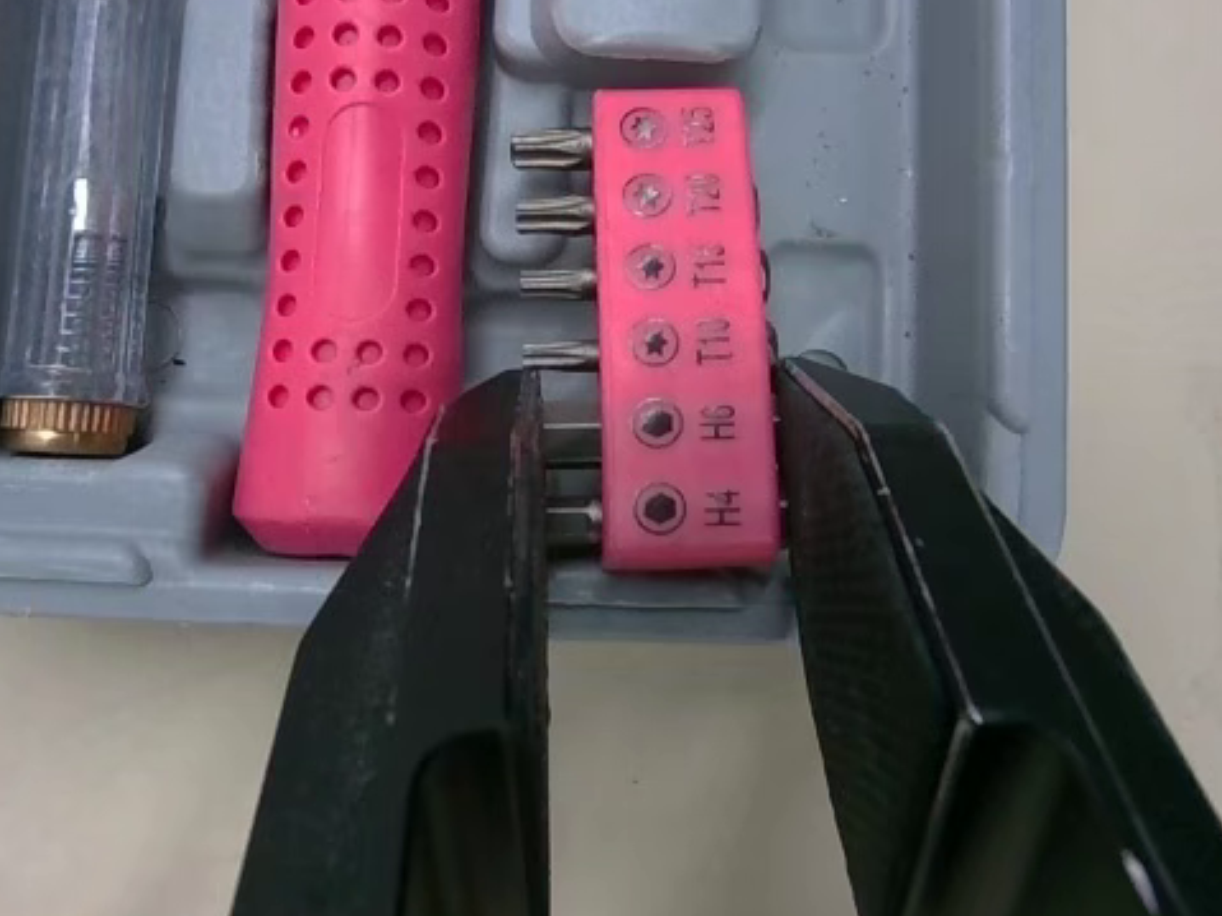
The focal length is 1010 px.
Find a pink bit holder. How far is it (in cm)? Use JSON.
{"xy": [677, 248], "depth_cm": 10.0}
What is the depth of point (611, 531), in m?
0.093
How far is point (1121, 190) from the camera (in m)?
0.117
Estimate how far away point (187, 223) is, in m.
0.107
